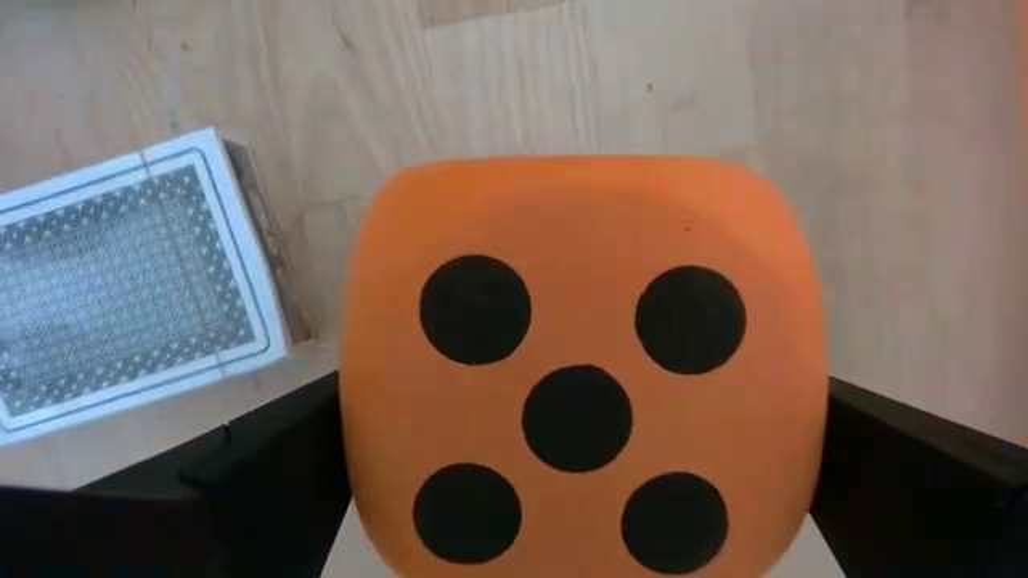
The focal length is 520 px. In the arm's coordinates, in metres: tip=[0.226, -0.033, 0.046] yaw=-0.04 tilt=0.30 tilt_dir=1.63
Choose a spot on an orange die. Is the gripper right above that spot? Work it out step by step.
Orange die: pixel (583, 386)
Where the gripper would land: (566, 380)
Gap right in the image ≈ 0.001 m
Gap up in the image ≈ 0.007 m
Image right, in the arm's axes = (cos(yaw), sin(yaw)) = (cos(-0.04), sin(-0.04)) = (0.999, -0.040)
Image up, in the arm's axes = (-sin(yaw), cos(yaw)) = (0.040, 0.999)
Move = gap right · image right + gap up · image up = 0.001 · (0.999, -0.040) + 0.007 · (0.040, 0.999) = (0.001, 0.007) m
Target = tip + move = (0.226, -0.033) + (0.001, 0.007) = (0.227, -0.026) m
Distance to move = √(0.001² + 0.007²) = 0.007 m
Lined up (within 0.02 m)? 0.007 < 0.02, so yes
